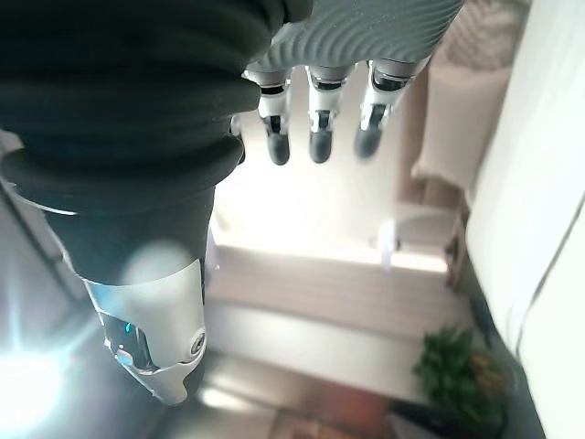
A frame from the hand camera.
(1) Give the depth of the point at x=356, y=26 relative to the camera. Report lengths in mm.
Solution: 84 mm
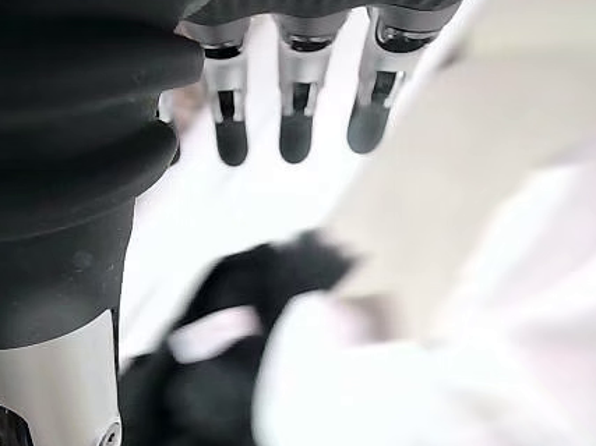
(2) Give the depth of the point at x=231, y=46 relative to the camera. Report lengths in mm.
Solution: 133 mm
